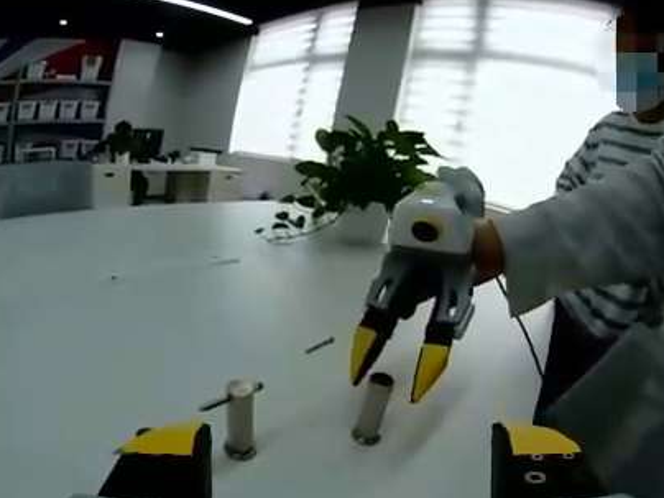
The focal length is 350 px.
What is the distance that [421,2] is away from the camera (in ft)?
8.21

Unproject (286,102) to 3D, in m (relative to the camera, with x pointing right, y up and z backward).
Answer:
(-0.512, 1.643, -3.632)

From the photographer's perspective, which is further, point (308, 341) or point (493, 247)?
point (308, 341)

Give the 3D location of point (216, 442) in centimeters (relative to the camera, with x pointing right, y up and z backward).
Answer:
(-9.4, -15.2, -23.4)

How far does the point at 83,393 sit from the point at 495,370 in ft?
1.60

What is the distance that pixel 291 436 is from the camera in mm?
259

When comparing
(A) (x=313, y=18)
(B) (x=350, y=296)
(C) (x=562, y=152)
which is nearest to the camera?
(B) (x=350, y=296)

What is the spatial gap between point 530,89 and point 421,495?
269.0 cm

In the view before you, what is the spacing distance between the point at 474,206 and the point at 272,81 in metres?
4.10

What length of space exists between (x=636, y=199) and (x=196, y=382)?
1.561ft

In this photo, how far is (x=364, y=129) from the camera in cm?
93.8

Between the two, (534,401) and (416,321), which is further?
(416,321)

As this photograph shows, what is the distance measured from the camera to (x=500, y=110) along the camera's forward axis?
2232mm

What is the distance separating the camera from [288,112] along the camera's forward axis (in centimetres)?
361.8

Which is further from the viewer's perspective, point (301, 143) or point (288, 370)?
point (301, 143)

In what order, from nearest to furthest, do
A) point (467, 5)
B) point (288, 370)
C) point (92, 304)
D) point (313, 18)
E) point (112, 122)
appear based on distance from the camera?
point (288, 370), point (92, 304), point (467, 5), point (313, 18), point (112, 122)

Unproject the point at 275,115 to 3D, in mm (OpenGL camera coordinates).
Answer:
(-654, 1532, -3751)

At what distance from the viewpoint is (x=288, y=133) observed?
11.902 feet

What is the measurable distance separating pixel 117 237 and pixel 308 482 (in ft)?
2.31

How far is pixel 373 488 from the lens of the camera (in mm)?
213

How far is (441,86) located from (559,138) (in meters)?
1.03

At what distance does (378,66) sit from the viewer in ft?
9.15

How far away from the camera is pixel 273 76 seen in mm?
3758
